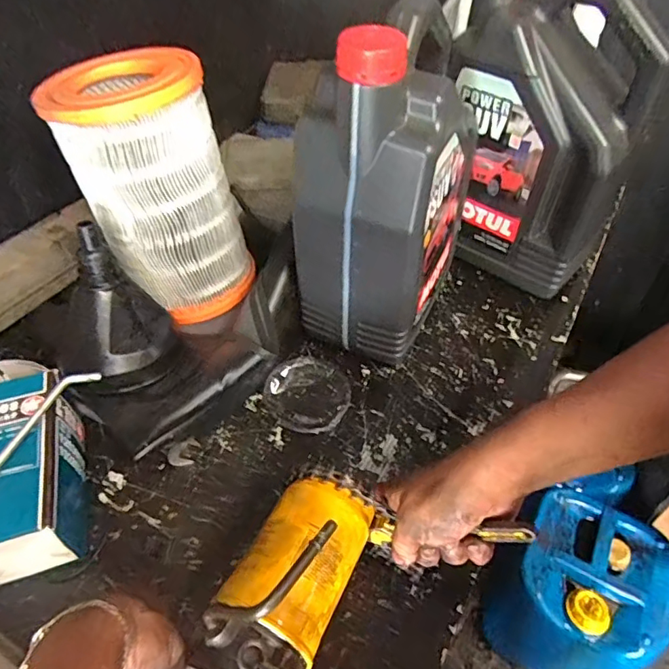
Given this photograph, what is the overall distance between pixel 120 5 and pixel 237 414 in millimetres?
537

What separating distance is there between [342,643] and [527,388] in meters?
0.34

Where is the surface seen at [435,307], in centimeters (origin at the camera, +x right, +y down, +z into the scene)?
(13.2, -3.5, 68.3)

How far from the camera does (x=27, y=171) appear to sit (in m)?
0.67

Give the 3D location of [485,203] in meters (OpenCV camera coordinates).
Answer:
(0.191, -0.166, 0.659)

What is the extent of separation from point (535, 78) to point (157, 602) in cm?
62.1

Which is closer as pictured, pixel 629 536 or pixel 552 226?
pixel 552 226

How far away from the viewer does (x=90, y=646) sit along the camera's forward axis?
0.28 meters

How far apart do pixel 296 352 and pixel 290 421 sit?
0.300ft

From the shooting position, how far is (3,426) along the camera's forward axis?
0.48 meters

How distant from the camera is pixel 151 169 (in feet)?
1.67

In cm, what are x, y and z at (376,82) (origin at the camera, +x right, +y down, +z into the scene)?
(3.2, -19.1, 39.5)

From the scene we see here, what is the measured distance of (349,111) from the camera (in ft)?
1.36

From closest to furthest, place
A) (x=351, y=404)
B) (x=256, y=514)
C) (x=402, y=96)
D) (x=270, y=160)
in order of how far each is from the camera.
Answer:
1. (x=402, y=96)
2. (x=256, y=514)
3. (x=351, y=404)
4. (x=270, y=160)

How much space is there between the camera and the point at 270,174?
2.584 feet

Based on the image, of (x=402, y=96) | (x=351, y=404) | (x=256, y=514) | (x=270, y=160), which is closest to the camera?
(x=402, y=96)

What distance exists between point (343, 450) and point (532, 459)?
0.24m

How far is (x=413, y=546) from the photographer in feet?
1.28

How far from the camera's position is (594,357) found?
138.2 centimetres

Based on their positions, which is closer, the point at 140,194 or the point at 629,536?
the point at 140,194

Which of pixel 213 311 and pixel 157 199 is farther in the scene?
pixel 213 311

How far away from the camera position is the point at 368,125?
42.4 centimetres

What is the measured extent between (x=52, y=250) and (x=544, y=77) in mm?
596
